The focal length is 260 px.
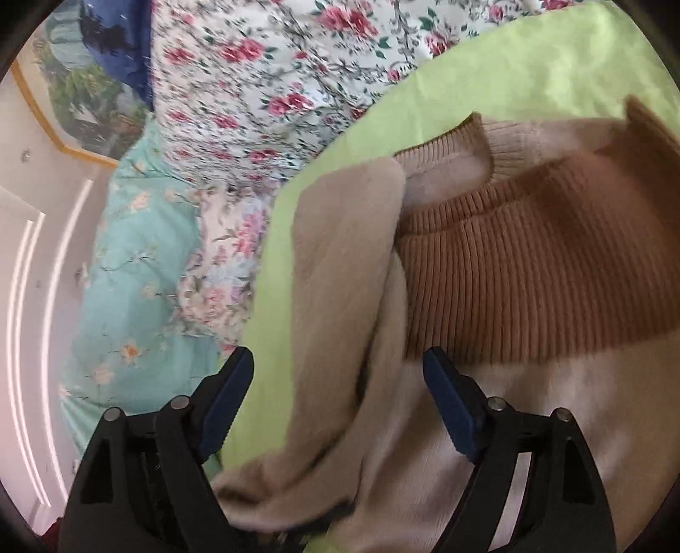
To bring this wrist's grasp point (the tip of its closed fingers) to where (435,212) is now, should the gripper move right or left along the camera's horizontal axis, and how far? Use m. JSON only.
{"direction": "right", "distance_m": 0.059}

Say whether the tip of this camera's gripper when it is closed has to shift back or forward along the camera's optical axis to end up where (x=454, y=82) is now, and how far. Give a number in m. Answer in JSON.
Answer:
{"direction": "forward", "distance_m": 0.024}

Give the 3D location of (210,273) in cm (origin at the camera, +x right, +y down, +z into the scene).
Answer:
(-30.3, -1.8, 57.5)

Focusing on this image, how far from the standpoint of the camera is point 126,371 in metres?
0.489

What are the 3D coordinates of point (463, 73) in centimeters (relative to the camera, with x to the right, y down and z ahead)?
(10.2, -16.8, 14.4)

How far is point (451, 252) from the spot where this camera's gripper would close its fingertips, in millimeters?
80

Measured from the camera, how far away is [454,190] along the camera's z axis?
14.0 centimetres

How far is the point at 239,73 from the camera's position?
0.221 meters

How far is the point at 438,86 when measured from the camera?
0.550 feet

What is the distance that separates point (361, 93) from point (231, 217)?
40.7 cm

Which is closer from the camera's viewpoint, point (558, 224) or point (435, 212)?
point (558, 224)

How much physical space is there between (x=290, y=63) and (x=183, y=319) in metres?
0.654

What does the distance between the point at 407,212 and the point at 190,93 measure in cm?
36.2

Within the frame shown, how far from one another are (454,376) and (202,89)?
1.372 ft

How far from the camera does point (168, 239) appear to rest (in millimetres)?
577

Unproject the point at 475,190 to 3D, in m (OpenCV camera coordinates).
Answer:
(0.077, -0.051, 0.126)

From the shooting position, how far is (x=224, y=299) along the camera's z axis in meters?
0.577

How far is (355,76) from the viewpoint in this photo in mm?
224

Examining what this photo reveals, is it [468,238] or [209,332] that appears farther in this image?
[209,332]

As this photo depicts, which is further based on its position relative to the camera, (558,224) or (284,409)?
(284,409)

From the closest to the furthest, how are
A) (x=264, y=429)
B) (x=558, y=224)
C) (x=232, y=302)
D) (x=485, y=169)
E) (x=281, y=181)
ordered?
(x=558, y=224) < (x=485, y=169) < (x=264, y=429) < (x=281, y=181) < (x=232, y=302)

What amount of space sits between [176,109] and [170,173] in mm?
316

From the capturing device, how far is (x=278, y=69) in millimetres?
221

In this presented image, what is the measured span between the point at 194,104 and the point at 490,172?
1.340 feet

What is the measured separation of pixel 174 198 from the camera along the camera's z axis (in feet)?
1.873

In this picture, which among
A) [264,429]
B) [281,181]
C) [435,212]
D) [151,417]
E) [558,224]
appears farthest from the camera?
[281,181]

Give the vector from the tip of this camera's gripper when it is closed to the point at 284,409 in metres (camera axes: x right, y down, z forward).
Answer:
(-0.069, 0.126, 0.173)
